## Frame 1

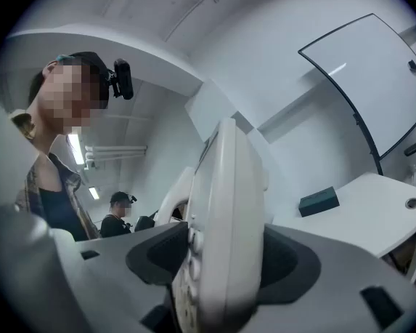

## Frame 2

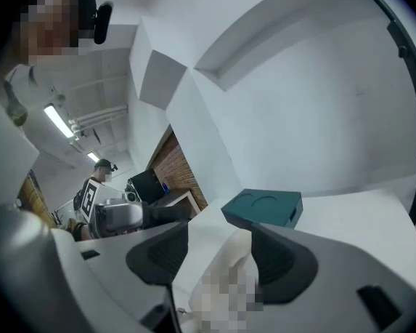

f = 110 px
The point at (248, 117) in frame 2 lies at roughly 519mm from the camera.
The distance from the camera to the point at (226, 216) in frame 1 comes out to 62mm.
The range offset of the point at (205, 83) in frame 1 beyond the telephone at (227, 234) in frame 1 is 828mm.
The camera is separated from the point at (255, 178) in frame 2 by 623mm.
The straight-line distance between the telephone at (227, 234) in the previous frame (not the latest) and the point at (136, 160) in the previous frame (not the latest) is 3307mm.
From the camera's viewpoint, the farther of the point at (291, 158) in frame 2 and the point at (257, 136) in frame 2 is the point at (257, 136) in frame 2.
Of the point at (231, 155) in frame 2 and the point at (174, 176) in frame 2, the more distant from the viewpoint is the point at (174, 176) in frame 2.
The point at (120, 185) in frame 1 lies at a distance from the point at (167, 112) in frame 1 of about 3182mm.
